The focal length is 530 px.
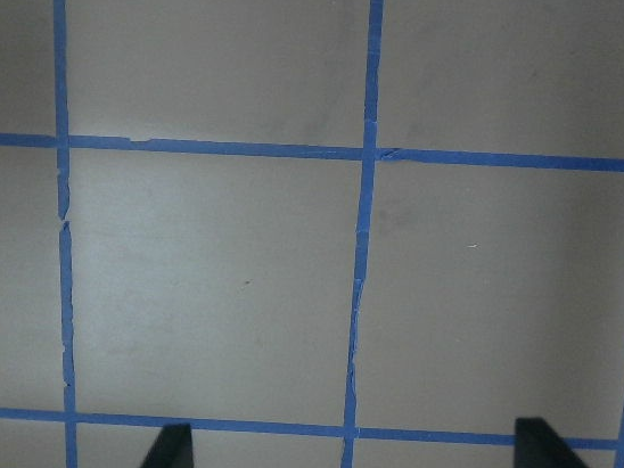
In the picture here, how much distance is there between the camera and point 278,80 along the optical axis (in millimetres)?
412

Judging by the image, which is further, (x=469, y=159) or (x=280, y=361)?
(x=280, y=361)

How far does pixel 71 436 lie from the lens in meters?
0.462

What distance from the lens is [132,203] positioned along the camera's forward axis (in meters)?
0.429

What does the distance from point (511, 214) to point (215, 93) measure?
25.4 centimetres

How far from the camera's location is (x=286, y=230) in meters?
0.431

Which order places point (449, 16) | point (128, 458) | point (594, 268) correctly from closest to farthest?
point (449, 16), point (594, 268), point (128, 458)

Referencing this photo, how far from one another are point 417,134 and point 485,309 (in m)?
0.154

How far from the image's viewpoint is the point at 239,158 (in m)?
0.422

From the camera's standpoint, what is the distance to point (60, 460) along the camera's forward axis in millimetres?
465

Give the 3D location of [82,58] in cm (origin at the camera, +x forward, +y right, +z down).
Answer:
(41.2, -17.8, -13.6)

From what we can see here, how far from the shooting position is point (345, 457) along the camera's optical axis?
46.1 centimetres

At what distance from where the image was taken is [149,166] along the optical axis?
1.391 ft

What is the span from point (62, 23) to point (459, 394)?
1.441 feet

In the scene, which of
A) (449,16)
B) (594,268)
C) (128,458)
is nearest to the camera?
(449,16)

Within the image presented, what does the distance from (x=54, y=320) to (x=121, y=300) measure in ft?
0.201

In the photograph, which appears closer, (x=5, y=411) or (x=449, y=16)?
(x=449, y=16)

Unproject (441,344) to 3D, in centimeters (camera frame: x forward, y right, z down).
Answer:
(44.4, 10.9, 9.3)

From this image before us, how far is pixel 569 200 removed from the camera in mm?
423

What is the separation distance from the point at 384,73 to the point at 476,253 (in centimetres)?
16.1

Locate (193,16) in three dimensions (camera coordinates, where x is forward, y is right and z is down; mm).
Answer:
(406, -91, -166)

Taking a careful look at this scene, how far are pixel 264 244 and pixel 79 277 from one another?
0.158 metres
